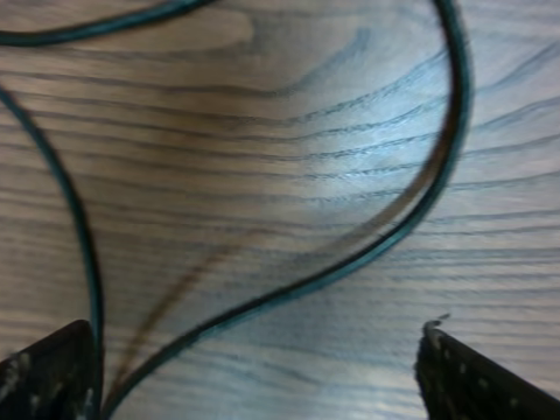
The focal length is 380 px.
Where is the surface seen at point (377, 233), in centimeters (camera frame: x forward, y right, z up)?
(14.2, 3.6, -0.9)

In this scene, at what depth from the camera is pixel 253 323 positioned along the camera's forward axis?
15.1 centimetres

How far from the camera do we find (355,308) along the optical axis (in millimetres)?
148

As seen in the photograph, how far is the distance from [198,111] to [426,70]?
80 mm

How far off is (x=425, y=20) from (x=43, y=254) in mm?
166

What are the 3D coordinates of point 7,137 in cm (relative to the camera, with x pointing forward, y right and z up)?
(13.9, -10.4, 2.8)

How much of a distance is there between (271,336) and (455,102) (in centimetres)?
11.0

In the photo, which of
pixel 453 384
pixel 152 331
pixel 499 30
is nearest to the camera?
pixel 453 384

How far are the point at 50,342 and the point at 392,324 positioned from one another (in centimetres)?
11.8

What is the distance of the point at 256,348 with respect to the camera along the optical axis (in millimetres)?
153

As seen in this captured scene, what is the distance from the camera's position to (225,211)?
0.142 m

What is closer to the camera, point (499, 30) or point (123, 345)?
point (499, 30)

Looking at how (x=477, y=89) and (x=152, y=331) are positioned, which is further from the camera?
(x=152, y=331)

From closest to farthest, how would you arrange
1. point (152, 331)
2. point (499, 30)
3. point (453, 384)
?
point (453, 384) → point (499, 30) → point (152, 331)

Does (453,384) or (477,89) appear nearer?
(453,384)

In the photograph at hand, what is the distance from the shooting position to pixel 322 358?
0.153 meters

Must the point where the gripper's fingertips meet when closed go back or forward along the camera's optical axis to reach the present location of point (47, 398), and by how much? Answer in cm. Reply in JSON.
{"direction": "back", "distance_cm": 2.1}

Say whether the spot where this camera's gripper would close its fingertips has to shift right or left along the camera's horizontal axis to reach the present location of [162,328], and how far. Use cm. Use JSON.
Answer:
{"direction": "left", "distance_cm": 4.2}

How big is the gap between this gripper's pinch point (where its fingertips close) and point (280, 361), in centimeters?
6.5

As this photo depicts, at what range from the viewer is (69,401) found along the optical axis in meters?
0.081

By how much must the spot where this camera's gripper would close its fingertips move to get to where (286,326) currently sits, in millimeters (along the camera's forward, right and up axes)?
(56, 8, -12)

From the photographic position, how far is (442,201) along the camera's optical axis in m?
0.140

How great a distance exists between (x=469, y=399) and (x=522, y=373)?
9.9 cm

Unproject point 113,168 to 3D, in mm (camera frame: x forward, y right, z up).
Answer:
(140, -63, 16)

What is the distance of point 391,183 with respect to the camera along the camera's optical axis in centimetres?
13.9

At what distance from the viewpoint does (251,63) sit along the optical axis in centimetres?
13.2

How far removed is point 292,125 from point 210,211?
44mm
